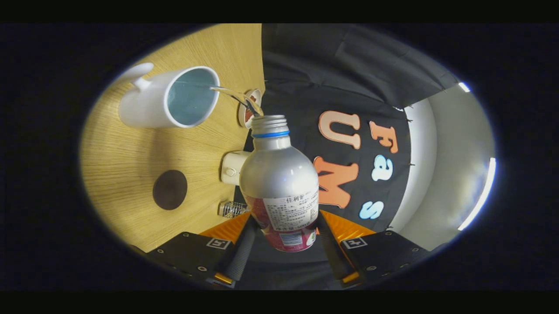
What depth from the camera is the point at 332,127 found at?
0.771 m

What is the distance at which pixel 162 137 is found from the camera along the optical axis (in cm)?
17.9

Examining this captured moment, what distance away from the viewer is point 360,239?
0.074m

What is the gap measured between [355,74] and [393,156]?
65.1 cm

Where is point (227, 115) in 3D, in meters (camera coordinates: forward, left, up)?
(0.405, 0.179, 0.172)

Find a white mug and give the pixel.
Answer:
(170, 98)

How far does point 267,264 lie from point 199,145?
0.960 meters

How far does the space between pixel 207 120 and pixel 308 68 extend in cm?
68.0

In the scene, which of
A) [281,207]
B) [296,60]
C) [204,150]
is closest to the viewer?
[281,207]

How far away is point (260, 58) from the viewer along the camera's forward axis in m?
0.448

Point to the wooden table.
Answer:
(131,161)

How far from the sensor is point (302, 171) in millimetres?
101

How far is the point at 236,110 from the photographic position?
0.452 meters

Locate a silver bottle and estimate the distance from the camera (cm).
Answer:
(279, 179), 9.5 cm

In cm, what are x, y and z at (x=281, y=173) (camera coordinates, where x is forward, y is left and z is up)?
(9.6, 0.1, -0.8)

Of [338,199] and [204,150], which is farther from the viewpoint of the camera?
[338,199]

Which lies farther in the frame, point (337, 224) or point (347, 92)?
point (347, 92)

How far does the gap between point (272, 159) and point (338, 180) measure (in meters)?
0.746

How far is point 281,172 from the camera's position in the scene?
96 millimetres

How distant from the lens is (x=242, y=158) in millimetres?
492

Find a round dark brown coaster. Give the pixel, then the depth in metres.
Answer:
(170, 189), 0.216 metres

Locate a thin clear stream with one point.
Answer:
(231,93)
